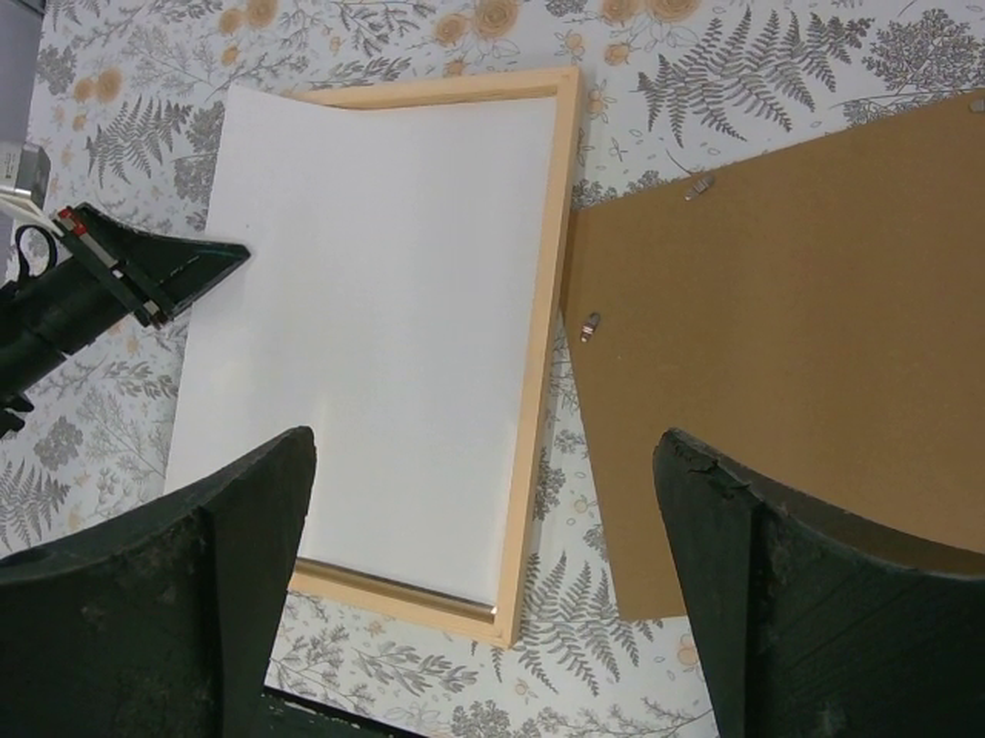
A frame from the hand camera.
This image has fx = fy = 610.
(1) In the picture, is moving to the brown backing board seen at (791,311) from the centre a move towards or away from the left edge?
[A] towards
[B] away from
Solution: B
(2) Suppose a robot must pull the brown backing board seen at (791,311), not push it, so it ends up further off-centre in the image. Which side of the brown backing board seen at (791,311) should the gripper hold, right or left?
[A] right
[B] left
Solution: A
